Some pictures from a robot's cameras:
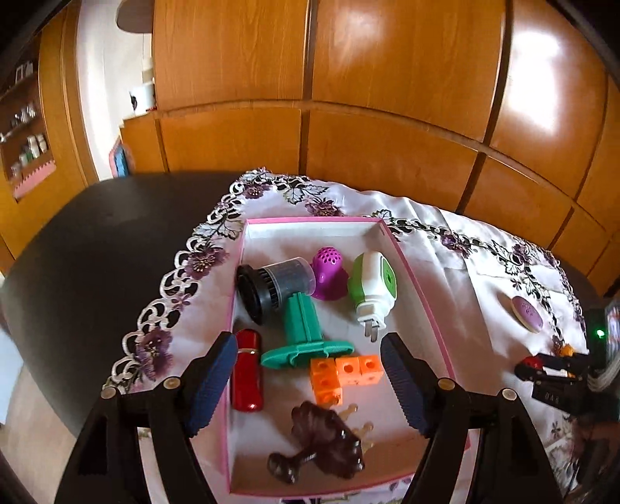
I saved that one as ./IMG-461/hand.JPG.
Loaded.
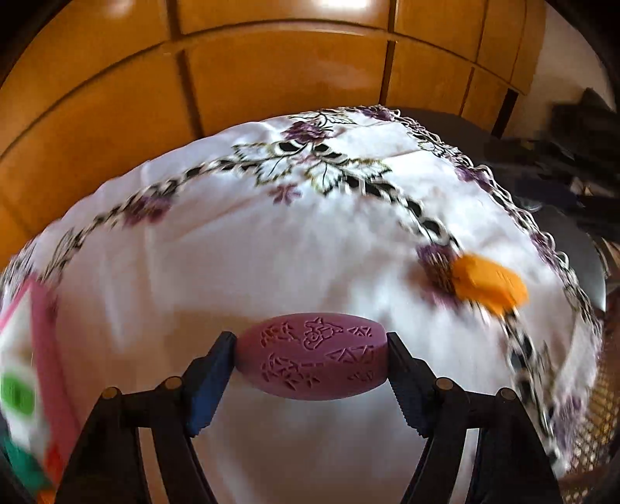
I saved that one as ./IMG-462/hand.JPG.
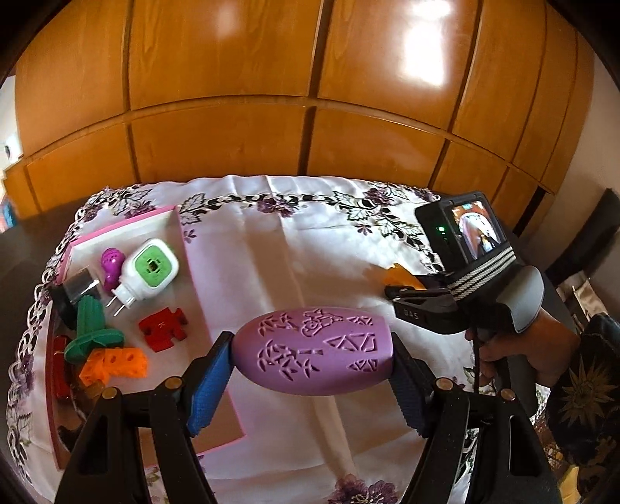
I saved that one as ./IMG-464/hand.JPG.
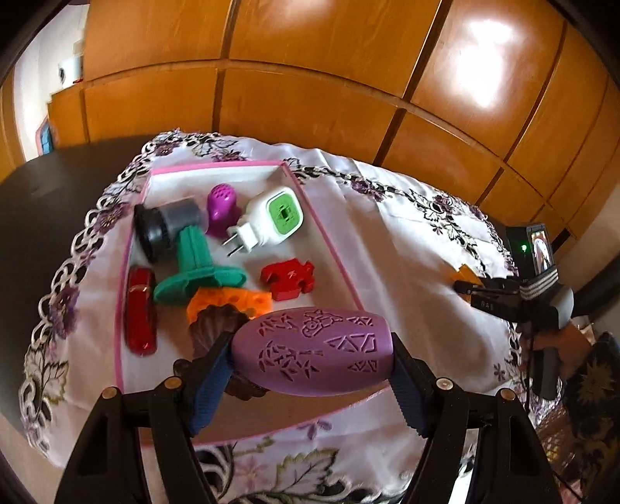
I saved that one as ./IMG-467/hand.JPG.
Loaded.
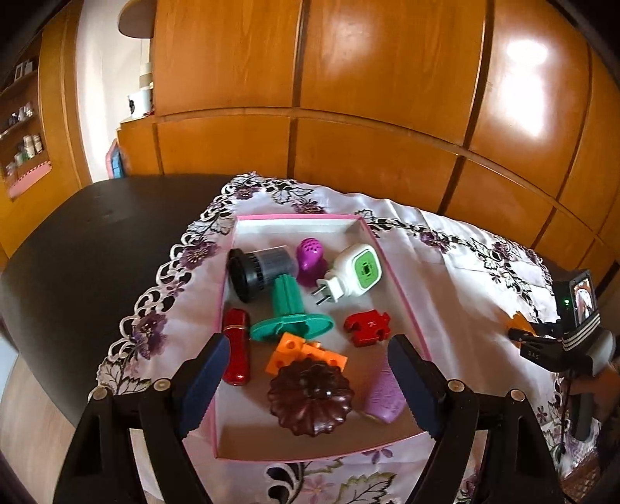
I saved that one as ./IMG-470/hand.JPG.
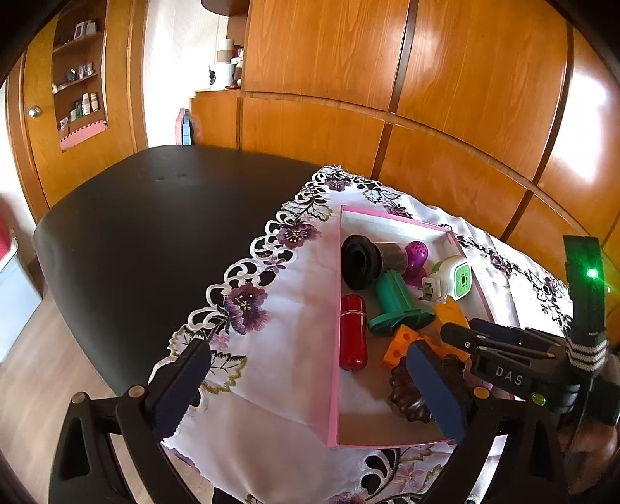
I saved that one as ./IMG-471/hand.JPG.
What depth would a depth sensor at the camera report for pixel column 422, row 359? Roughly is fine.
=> 4 inches.
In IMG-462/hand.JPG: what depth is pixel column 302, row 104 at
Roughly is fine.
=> 14 inches.
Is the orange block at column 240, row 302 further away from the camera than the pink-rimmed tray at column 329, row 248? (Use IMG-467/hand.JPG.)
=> No.
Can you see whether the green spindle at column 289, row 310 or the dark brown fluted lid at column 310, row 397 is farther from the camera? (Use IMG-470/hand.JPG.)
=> The green spindle.
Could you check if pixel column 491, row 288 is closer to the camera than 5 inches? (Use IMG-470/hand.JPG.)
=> No.
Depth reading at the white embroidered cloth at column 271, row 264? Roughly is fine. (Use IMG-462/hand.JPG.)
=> 7 inches.
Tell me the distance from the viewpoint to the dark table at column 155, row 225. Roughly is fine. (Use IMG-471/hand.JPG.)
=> 12 inches.
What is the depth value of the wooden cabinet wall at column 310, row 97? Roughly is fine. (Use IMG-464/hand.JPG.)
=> 15 inches.
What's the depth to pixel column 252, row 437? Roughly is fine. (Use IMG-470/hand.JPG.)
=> 6 inches.
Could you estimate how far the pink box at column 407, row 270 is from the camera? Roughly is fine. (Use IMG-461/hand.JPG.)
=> 10 inches.
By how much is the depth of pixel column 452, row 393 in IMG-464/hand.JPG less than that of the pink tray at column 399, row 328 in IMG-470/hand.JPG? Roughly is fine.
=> 7 inches.
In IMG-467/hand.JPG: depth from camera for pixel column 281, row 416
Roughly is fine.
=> 6 inches.
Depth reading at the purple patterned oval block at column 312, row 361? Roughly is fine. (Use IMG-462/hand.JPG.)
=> 4 inches.
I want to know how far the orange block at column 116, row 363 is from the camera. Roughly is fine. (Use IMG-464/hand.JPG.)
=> 6 inches.
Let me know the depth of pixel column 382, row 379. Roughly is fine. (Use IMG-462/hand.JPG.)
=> 4 inches.
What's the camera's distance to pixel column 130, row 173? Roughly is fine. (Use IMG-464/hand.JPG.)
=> 15 inches.
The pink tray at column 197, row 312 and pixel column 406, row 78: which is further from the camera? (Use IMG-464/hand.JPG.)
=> Pixel column 406, row 78.
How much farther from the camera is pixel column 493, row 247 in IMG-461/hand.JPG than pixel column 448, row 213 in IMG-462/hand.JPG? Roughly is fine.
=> 6 inches.
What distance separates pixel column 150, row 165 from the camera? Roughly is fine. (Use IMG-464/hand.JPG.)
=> 16 inches.
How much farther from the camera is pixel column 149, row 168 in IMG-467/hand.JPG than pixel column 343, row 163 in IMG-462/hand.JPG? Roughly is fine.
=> 2 inches.
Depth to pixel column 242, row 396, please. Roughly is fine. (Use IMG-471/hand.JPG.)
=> 7 inches.
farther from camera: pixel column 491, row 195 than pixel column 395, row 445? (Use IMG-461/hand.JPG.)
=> Yes.
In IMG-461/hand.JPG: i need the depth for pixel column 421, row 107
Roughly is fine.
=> 13 inches.
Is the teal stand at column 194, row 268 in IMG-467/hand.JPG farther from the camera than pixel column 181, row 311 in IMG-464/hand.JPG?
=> No.
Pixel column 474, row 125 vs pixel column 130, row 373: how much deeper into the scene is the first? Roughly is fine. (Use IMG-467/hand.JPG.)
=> 11 inches.
